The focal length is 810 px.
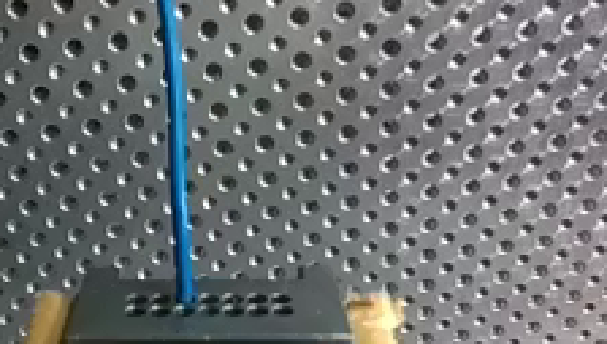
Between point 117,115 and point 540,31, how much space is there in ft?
0.63

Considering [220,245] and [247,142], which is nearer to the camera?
[247,142]

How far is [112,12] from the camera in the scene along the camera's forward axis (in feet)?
1.14

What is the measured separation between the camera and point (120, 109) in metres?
0.37

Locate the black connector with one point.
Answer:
(207, 334)

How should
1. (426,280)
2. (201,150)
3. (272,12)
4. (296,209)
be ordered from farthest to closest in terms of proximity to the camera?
1. (426,280)
2. (296,209)
3. (201,150)
4. (272,12)

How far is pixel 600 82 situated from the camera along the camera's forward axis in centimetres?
40.1

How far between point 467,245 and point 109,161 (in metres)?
0.19

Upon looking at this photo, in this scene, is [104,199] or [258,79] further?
[104,199]

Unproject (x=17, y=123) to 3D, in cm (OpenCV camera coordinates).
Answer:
(-13.3, -2.3, 36.8)

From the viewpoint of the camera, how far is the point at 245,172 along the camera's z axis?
39.9 centimetres

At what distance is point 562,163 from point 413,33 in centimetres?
10.8

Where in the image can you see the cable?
[172, 104]

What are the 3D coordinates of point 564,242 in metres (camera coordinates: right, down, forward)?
(0.135, 0.037, 0.448)

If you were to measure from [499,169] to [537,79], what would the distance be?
0.05 meters

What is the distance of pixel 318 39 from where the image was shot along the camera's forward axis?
37.2 centimetres

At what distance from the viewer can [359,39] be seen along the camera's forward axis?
1.220 feet

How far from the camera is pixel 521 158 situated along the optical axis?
1.366 feet

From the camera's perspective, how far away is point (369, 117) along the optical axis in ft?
1.29
